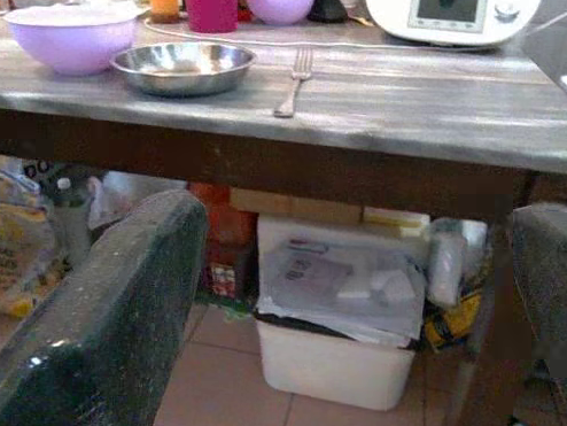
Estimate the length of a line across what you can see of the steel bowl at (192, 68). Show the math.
Real size ≈ 13.0 cm
Edge pixels: (121, 72), (249, 66)
Apparent size = sqrt((249 - 121)^2 + (72 - 66)^2) = 128 px
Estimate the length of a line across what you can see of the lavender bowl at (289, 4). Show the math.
Real size ≈ 12.3 cm
Edge pixels: (248, 4), (312, 4)
Apparent size = 312 - 248 = 64 px
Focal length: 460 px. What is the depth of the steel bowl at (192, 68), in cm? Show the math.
Distance from the camera = focal length * real size / apparent size = 460 * 13.0 / 128 = 46.7 cm
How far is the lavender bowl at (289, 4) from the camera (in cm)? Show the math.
Distance from the camera = focal length * real size / apparent size = 460 * 12.3 / 64 = 88.4 cm
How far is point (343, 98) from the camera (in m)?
0.52
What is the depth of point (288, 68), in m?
0.61
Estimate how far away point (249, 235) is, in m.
1.17
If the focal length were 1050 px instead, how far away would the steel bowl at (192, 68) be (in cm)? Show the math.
Distance from the camera = focal length * real size / apparent size = 1050 * 13.0 / 128 = 106.6 cm
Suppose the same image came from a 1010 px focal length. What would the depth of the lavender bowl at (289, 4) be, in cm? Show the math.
Distance from the camera = focal length * real size / apparent size = 1010 * 12.3 / 64 = 194.1 cm
